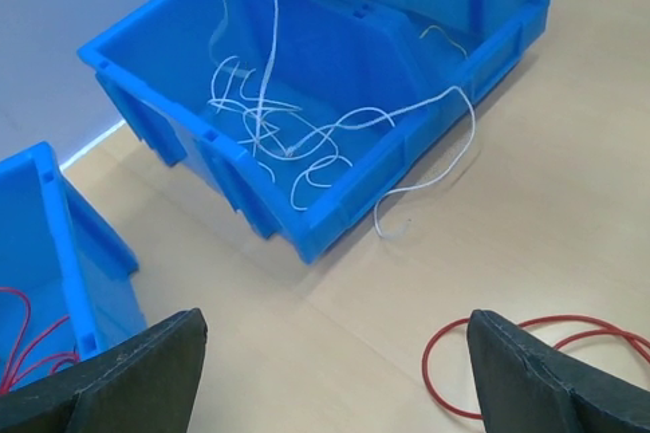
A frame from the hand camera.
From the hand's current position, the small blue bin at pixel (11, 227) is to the left.
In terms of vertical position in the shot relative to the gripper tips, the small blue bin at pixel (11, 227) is further up.
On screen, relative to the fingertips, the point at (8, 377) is lower.
